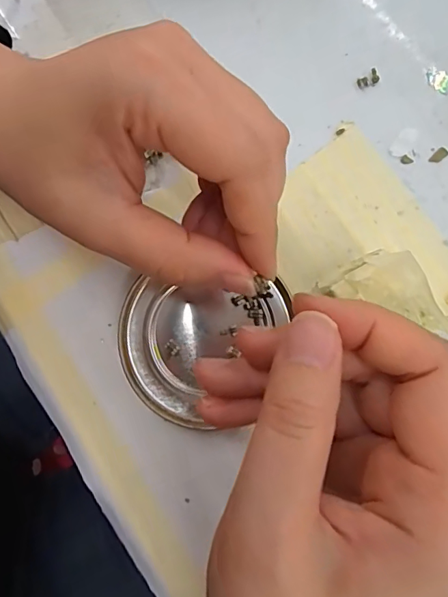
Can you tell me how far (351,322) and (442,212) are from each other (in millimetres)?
130

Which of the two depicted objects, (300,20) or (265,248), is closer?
(265,248)

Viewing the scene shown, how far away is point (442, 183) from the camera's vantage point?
0.229 meters

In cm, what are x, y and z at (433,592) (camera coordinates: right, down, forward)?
(4.7, 6.4, 11.9)

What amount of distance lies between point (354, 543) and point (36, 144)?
143 mm

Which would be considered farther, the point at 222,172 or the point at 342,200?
the point at 342,200

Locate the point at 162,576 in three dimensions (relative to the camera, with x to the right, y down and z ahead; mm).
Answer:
(-26, 111, 215)

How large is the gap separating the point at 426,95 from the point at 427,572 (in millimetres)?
216

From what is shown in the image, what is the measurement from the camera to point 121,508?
0.718 feet

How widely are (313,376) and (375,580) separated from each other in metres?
0.047

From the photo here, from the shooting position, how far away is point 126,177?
143 mm

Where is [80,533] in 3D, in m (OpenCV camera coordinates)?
(-0.112, 0.173, 0.389)

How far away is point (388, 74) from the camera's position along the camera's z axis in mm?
233

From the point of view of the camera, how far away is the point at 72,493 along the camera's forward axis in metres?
0.403

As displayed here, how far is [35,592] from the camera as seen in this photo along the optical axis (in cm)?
37.0

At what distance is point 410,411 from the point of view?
0.129 m

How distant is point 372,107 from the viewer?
0.231 metres

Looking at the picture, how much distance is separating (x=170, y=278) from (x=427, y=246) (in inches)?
5.57

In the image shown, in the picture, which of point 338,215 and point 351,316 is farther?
point 338,215

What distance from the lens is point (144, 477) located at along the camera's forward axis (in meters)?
0.219
